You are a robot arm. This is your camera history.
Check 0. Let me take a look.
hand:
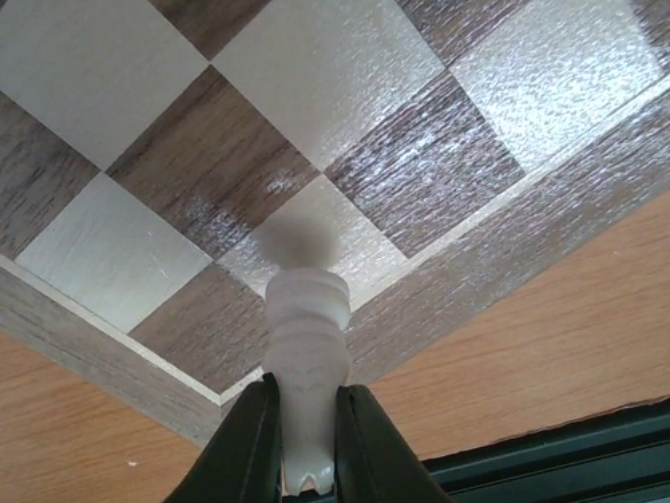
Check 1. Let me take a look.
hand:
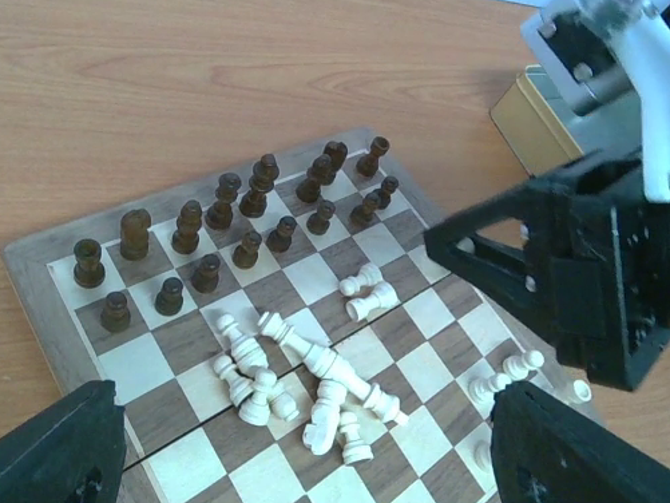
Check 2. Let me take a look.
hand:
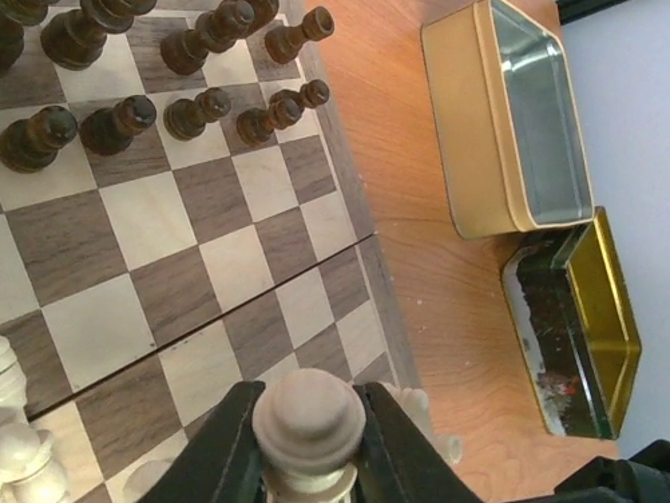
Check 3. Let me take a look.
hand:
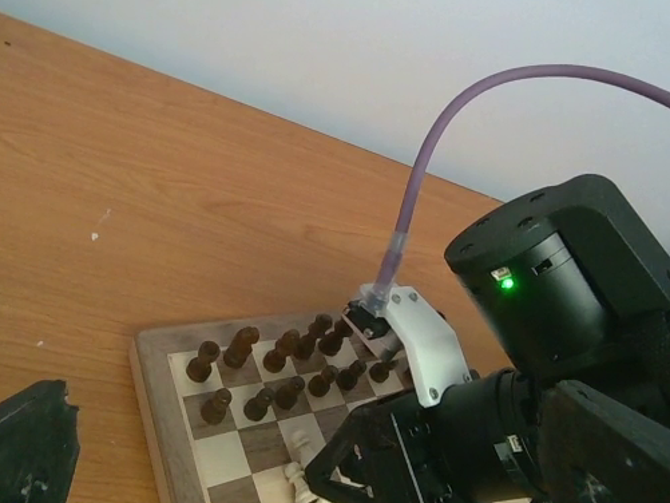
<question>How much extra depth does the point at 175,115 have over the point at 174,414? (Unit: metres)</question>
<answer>0.242 m</answer>
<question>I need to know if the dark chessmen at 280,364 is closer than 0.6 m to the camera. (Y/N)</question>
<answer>Y</answer>
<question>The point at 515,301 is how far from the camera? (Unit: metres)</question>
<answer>0.208 m</answer>
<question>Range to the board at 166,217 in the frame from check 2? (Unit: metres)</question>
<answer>0.188 m</answer>
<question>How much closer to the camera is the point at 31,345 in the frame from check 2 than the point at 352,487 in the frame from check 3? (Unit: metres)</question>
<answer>0.153 m</answer>
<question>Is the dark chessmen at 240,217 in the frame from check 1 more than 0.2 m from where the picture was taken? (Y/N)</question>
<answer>Y</answer>
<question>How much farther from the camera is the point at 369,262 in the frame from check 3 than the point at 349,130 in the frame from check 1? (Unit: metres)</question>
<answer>0.139 m</answer>
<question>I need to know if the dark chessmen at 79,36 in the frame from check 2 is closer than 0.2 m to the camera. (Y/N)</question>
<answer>Y</answer>
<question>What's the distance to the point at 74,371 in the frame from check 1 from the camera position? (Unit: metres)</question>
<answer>0.266 m</answer>
